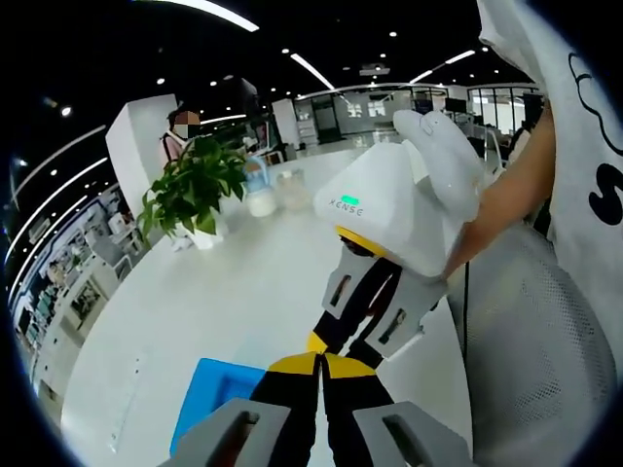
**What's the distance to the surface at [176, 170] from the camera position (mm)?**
439

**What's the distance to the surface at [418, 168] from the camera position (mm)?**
77

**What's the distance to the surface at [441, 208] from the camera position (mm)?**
82

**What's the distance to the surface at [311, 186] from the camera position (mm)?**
840

